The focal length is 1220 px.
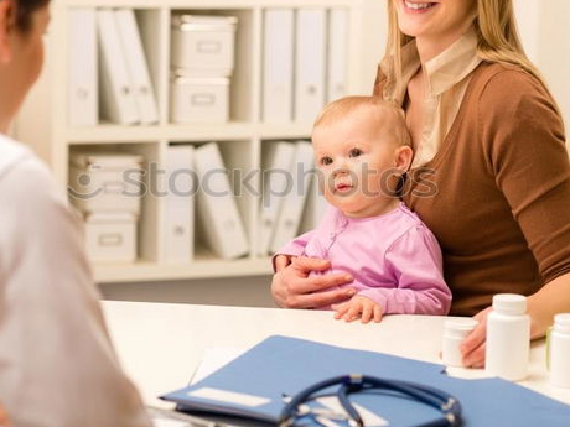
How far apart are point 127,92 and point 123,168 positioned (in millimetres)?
234

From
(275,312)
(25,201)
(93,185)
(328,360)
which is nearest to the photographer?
(25,201)

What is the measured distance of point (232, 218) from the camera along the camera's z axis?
146 inches

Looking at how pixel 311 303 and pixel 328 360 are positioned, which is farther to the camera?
pixel 311 303

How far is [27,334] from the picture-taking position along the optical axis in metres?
1.09

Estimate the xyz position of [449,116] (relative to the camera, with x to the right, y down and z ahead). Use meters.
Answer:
(0.29, -0.17, 2.13)

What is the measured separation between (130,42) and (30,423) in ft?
8.19

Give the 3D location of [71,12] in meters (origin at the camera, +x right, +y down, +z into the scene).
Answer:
(-0.60, -0.56, 3.41)

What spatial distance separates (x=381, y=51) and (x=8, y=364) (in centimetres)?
333

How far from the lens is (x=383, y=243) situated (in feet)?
6.85

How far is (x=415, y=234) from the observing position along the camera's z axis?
209 centimetres

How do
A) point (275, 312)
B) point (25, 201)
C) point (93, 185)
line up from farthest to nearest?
1. point (93, 185)
2. point (275, 312)
3. point (25, 201)

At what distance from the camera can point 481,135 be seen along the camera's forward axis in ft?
6.71

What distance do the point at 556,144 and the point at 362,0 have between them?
182cm

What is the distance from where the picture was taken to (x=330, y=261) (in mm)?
2123

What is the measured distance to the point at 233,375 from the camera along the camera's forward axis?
1605 millimetres

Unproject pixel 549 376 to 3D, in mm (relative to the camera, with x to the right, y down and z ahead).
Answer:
(361, 223, 1683)

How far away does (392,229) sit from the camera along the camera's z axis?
6.89ft

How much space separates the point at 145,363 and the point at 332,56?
2.14m

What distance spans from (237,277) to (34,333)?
3.04m

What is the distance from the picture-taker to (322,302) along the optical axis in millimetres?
2040

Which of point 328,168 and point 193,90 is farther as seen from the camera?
point 193,90
